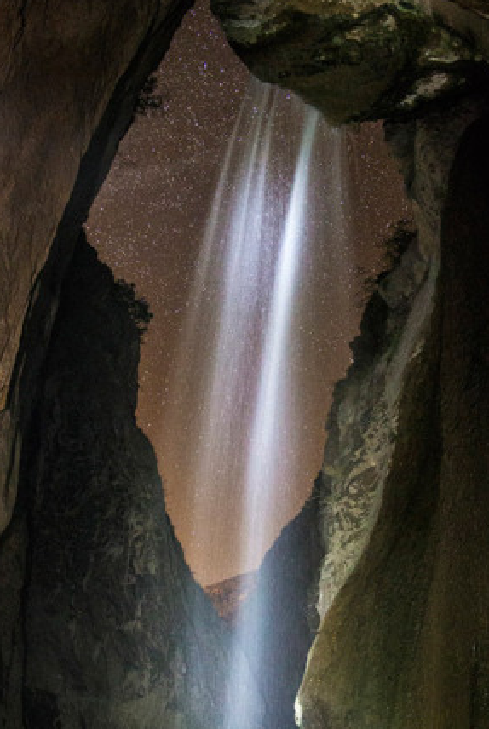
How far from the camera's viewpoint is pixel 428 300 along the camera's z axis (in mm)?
8376

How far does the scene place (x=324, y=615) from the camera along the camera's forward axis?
303 inches

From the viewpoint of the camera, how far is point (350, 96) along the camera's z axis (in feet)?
26.4

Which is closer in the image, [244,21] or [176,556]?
[244,21]

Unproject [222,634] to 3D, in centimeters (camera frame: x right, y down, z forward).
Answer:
(-36, 445, 1287)

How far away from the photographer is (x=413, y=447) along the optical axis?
6.99 metres

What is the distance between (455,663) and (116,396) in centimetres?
704

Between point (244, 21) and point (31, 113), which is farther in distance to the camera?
point (244, 21)

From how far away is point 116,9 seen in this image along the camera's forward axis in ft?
20.2

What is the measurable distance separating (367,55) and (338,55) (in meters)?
0.27

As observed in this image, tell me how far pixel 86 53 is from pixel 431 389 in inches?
152

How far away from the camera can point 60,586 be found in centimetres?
1036

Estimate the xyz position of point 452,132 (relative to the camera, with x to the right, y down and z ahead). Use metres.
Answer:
(2.13, -2.37, 8.12)

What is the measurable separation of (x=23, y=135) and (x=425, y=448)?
409cm

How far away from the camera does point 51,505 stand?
1066cm

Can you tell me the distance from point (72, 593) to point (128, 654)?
3.67 feet

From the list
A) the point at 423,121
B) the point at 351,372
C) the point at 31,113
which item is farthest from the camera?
the point at 351,372

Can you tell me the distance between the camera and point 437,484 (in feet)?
22.3

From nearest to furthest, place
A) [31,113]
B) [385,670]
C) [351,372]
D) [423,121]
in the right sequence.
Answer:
[31,113] < [385,670] < [423,121] < [351,372]

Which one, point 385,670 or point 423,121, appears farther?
point 423,121

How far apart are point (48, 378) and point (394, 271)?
4.85m

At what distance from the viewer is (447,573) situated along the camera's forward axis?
6.07m

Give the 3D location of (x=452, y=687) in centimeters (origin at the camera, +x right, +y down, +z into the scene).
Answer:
(155, 242, 570)
